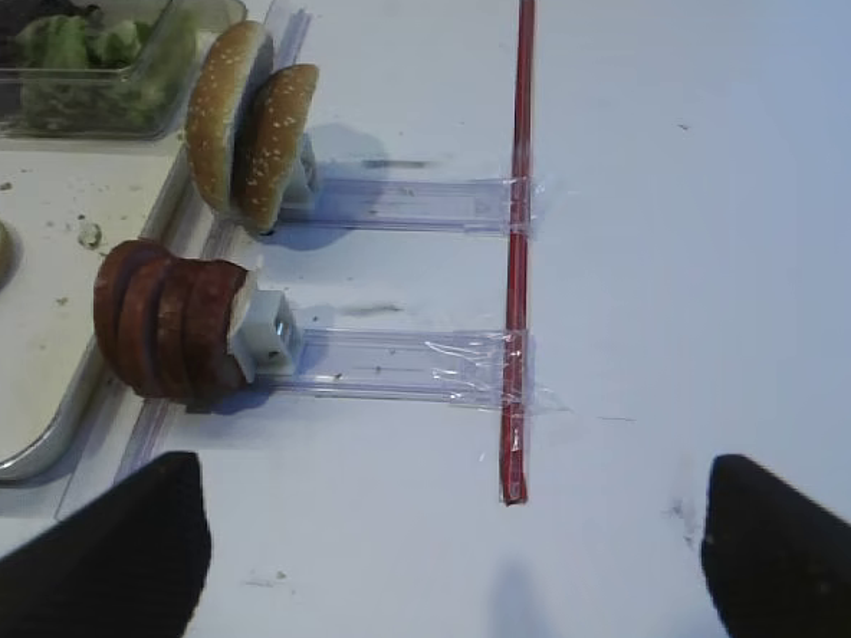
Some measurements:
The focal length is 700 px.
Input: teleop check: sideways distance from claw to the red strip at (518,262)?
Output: Right 0.035 m.
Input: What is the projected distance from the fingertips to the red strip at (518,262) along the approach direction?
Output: 0.260 m.
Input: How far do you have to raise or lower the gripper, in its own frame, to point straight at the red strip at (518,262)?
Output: Down 0.039 m.
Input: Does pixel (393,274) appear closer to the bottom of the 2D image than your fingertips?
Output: No.
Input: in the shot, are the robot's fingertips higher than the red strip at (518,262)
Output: No.
